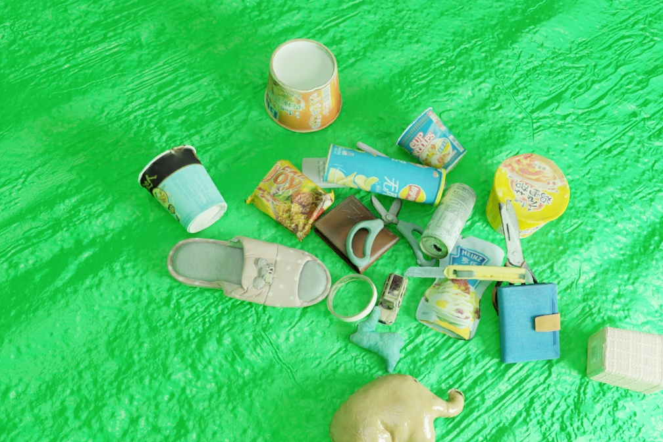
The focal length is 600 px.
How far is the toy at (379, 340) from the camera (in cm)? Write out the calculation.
Edge pixels: (358, 323), (399, 358)
Real size across the line of sight ≈ 9.0 cm
Size in pixels = √((399 - 358)² + (358 - 323)²) = 54 px
Distance from the camera = focal length · real size / size in pixels = 600 · 9.0 / 54 = 100.0 cm
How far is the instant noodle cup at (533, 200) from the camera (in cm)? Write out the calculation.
Edge pixels: (527, 153), (527, 236)
Real size across the line of sight ≈ 15.2 cm
Size in pixels = 236 - 153 = 83 px
Distance from the camera = focal length · real size / size in pixels = 600 · 15.2 / 83 = 109.9 cm
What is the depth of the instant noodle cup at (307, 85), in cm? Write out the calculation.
Edge pixels: (303, 38), (303, 132)
Real size across the line of sight ≈ 17.5 cm
Size in pixels = 132 - 38 = 94 px
Distance from the camera = focal length · real size / size in pixels = 600 · 17.5 / 94 = 111.7 cm
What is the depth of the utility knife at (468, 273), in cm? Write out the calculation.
Edge pixels: (406, 269), (531, 277)
Real size across the line of sight ≈ 21.4 cm
Size in pixels = √((531 - 406)² + (277 - 269)²) = 125 px
Distance from the camera = focal length · real size / size in pixels = 600 · 21.4 / 125 = 102.7 cm
